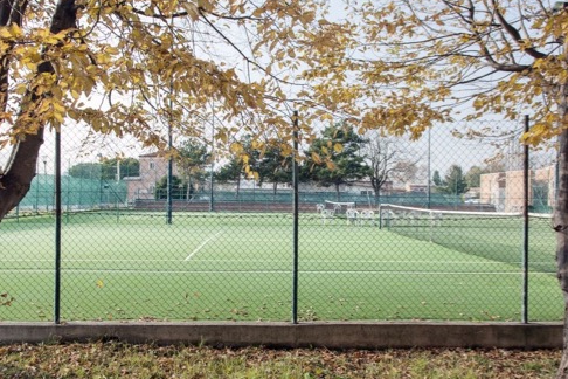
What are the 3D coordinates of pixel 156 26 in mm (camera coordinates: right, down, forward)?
(-774, -985, 2953)

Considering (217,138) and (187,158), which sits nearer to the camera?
(217,138)

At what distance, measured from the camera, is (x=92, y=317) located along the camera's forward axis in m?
6.28

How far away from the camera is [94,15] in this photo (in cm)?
287

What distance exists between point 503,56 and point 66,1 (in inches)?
160

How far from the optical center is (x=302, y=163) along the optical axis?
3395mm

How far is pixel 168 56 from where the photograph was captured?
267 cm

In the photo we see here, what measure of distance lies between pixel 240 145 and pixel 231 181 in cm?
2091

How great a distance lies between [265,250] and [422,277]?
6473mm

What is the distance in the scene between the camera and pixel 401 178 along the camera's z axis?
16906 mm

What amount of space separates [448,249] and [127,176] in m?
20.8

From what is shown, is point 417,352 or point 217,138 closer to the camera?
point 217,138

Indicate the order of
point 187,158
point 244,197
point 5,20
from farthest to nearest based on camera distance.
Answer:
point 244,197
point 187,158
point 5,20

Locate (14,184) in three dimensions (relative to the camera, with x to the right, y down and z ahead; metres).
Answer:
(-2.12, -0.04, 3.80)

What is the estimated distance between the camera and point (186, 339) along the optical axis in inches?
204

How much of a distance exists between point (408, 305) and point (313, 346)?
2473 mm

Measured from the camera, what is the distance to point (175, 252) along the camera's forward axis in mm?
14496

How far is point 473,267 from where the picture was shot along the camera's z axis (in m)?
11.1

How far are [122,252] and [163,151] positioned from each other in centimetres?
1117

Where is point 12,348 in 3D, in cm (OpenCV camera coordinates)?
(-282, 164, 497)

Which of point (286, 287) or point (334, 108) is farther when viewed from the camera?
point (286, 287)

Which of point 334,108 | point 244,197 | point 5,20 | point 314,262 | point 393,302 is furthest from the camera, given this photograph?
point 244,197

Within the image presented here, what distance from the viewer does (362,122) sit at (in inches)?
143
